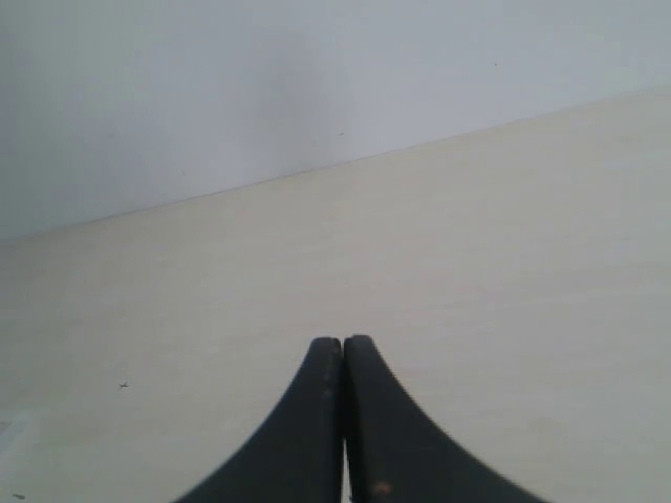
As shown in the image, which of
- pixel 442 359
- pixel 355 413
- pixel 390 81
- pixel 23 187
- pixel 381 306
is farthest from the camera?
pixel 23 187

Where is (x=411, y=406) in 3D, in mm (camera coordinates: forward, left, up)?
(86, -13, -29)

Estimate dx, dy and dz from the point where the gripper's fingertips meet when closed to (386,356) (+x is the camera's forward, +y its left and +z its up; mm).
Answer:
(266, -38, -60)

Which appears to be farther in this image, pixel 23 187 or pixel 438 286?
pixel 23 187

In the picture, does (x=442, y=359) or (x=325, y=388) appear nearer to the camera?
(x=325, y=388)

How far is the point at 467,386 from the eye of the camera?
1.127 ft

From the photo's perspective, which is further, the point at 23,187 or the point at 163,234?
the point at 23,187

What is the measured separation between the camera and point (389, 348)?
0.39 m

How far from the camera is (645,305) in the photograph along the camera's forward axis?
0.36m

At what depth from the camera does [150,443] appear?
382 millimetres

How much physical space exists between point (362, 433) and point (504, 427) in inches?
10.43

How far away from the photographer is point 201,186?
2.554 feet

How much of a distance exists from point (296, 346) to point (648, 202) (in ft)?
1.08

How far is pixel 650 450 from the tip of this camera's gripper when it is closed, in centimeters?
24.1

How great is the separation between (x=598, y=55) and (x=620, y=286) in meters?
0.36

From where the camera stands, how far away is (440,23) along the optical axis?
0.61m

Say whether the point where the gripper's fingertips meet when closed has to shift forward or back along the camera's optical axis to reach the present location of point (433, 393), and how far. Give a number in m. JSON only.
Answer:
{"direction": "forward", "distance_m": 0.226}

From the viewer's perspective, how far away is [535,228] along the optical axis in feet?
1.54

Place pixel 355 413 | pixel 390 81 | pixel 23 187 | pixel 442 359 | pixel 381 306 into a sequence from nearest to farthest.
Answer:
1. pixel 355 413
2. pixel 442 359
3. pixel 381 306
4. pixel 390 81
5. pixel 23 187

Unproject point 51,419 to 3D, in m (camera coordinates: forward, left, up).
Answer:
(0.439, 0.237, -0.158)

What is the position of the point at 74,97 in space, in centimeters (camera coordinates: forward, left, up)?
(72.2, 35.8, 18.5)

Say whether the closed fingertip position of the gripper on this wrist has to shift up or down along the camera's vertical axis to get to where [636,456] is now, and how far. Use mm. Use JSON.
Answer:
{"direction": "down", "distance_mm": 85}

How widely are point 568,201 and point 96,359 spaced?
1.540ft

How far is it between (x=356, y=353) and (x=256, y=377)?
0.32 meters

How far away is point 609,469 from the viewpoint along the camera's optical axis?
0.894ft

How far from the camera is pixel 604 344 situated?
0.34 m

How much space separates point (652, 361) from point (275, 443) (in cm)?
32.2
